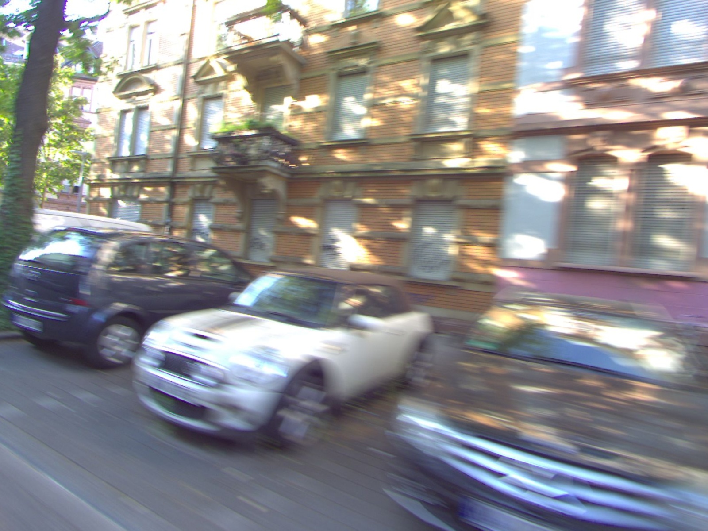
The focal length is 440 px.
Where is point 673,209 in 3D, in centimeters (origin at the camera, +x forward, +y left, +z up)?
(820, -600, 102)

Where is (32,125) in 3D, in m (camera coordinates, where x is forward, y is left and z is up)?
(6.51, 4.74, 1.99)

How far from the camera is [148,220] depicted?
16.4 meters

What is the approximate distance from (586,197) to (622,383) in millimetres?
7178

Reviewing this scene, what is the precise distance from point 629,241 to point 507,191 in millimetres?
2598

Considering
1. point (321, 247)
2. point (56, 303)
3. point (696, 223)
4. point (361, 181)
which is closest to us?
point (56, 303)

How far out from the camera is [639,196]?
335 inches

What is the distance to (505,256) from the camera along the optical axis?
969cm

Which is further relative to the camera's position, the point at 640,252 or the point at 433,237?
the point at 433,237

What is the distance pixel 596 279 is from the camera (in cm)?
863

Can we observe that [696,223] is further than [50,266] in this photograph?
Yes

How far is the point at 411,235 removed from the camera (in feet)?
35.9

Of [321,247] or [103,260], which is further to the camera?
[321,247]

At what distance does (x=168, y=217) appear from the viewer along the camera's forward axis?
51.5 ft

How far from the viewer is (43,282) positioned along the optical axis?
4914 millimetres

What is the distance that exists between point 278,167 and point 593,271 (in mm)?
9002

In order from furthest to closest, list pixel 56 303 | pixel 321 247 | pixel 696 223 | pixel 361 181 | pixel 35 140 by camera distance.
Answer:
pixel 321 247 → pixel 361 181 → pixel 696 223 → pixel 35 140 → pixel 56 303

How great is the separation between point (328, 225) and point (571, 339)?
7782mm

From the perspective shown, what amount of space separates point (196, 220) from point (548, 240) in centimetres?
1150

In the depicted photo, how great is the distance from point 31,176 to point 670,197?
431 inches

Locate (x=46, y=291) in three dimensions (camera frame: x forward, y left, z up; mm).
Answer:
(4845, 3403, -276)

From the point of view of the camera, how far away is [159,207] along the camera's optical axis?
52.6ft

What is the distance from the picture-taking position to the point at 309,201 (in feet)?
41.0
